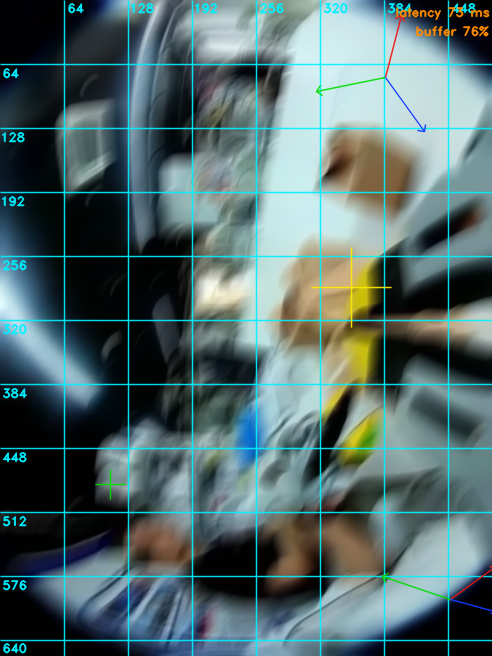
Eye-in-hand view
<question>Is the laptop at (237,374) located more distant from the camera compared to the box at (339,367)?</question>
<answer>yes</answer>
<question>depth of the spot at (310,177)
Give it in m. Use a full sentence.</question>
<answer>The distance between the lens and the spot at (310,177) is 0.442 meters.</answer>
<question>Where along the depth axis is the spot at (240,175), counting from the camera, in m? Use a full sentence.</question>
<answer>The estimated depth of the spot at (240,175) from the camera is 2.513 meters.</answer>
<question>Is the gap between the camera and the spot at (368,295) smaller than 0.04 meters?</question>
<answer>no</answer>
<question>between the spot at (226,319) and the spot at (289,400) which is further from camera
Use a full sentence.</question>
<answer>Of the spot at (226,319) and the spot at (289,400), the camera is farther from the spot at (226,319).</answer>
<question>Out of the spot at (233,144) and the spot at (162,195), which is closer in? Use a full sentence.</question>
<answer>Of the spot at (233,144) and the spot at (162,195), the one in front from the camera's view is the spot at (233,144).</answer>
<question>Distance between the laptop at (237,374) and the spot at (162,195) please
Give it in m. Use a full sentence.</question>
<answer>The vector from the laptop at (237,374) to the spot at (162,195) has a length of 5.333 meters.</answer>
